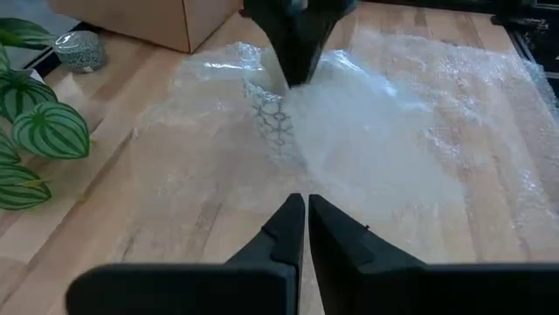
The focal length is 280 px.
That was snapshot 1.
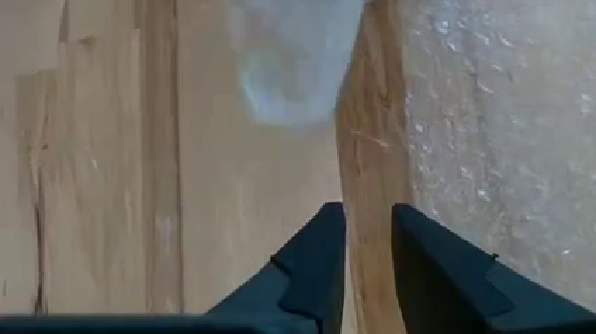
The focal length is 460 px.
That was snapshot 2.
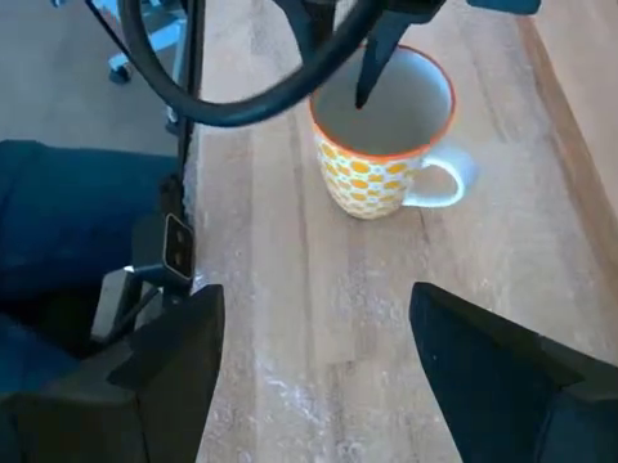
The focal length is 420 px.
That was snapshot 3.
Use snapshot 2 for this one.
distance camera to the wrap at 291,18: 20 cm
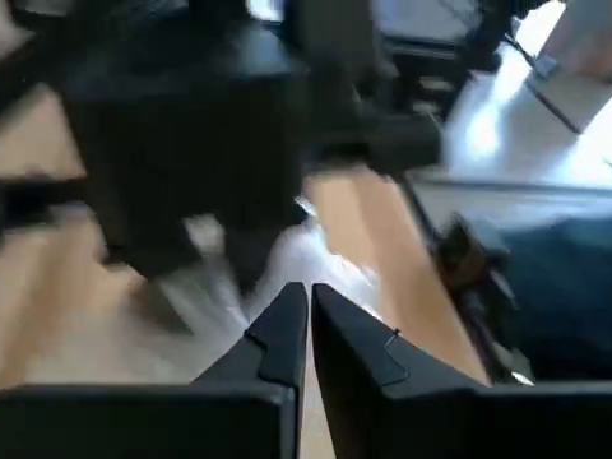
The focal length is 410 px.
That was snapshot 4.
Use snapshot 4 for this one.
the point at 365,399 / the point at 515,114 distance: 272 cm
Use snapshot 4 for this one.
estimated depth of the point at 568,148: 224 cm
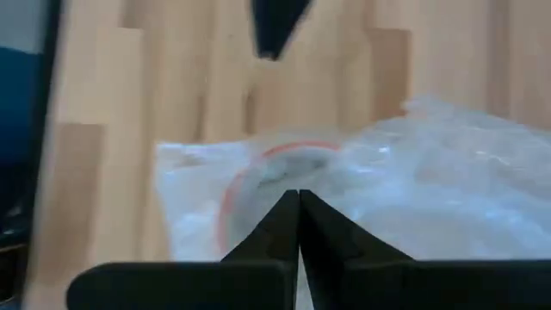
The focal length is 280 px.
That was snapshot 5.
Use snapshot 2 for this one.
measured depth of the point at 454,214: 17 cm
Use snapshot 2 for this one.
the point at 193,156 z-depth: 20 cm
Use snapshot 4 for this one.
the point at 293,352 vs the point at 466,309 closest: the point at 293,352
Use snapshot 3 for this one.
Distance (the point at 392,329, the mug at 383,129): 13 cm
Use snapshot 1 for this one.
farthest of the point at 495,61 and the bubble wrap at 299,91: the point at 495,61
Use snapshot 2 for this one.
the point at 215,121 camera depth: 20 cm
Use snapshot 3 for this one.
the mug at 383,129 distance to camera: 27 cm
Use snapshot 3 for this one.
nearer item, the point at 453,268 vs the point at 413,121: the point at 413,121
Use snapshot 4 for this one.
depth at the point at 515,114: 243 cm
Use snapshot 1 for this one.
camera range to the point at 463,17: 56 cm
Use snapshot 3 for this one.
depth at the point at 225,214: 35 cm
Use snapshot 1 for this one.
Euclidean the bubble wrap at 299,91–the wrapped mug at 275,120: 3 cm
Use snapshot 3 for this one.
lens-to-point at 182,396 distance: 7 cm
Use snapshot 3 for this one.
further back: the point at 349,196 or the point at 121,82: the point at 121,82
